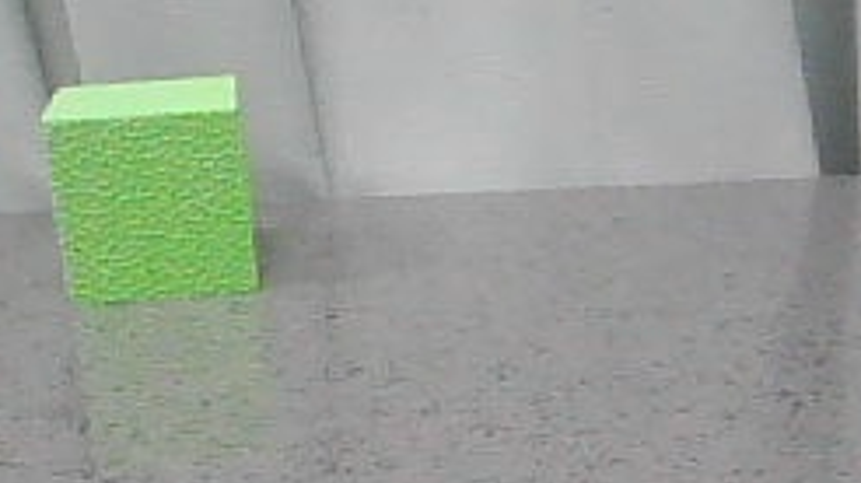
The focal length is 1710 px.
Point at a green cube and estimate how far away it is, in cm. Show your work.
Position in the image: (148, 152)
Edges: (53, 197), (251, 181)
Size in the image = √((251 - 53)² + (197 - 181)²) = 199 px
Physical size ≈ 6.2 cm
Depth = focal length × physical size / size in the image = 1710 × 6.2 / 199 = 53.3 cm
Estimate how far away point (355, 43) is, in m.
0.675
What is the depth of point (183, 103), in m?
0.552
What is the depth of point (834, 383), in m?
0.463
